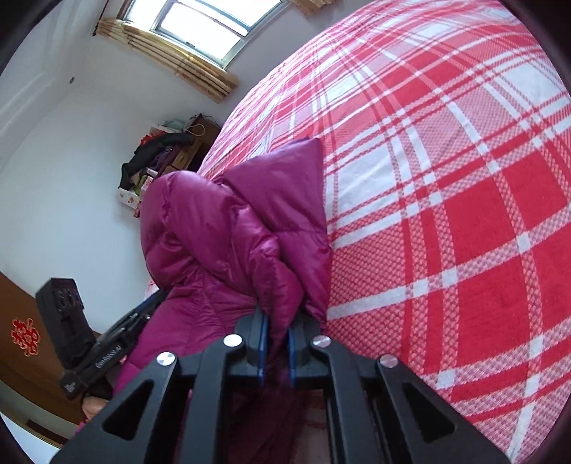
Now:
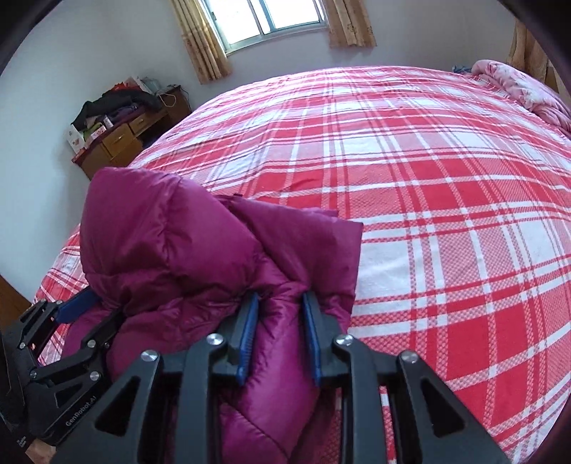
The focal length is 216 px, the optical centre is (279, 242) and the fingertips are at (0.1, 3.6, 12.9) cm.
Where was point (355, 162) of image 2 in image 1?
[337, 104]
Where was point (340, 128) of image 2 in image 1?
[324, 84]
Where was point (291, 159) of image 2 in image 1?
[289, 128]
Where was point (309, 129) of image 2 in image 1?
[301, 98]
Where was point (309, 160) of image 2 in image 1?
[302, 122]
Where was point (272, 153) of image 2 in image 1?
[276, 131]
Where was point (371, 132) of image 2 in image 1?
[348, 73]
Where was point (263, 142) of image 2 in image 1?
[270, 126]
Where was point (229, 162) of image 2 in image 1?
[250, 155]
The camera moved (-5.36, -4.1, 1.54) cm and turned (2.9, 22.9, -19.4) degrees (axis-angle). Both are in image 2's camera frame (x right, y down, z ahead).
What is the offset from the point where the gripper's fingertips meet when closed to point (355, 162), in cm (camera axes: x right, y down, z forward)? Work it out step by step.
In image 1: (337, 104)
Lens distortion: too large to triangulate
Depth by eye: about 20.3 cm
Right of the camera: about 7.9 cm
Down from the camera: about -8.2 cm
From the fingertips = (right, down, depth) - fingertips = (7.9, -8.2, 20.3) - (0.1, 3.6, 12.9) = (7.8, -11.8, 7.4) cm
Between the fingers? no
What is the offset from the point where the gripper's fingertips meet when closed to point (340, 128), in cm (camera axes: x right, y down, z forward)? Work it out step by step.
In image 1: (324, 84)
Lens distortion: too large to triangulate
Depth by eye: about 26.3 cm
Right of the camera: about 8.6 cm
Down from the camera: about -15.8 cm
From the fingertips = (right, down, depth) - fingertips = (8.6, -15.8, 26.3) - (0.1, 3.6, 12.9) = (8.5, -19.4, 13.4) cm
Between the fingers? no
